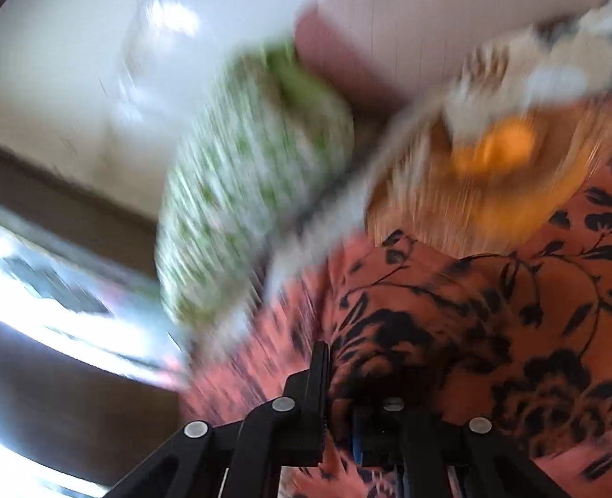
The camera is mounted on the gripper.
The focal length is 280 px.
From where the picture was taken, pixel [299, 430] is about 67 millimeters away.
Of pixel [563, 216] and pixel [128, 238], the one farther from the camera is pixel [128, 238].
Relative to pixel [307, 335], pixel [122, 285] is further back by 581 millimeters.
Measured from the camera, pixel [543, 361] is 101 millimeters away.
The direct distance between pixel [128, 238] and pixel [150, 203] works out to 180 millimeters.
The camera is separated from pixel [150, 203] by 1036 millimeters.
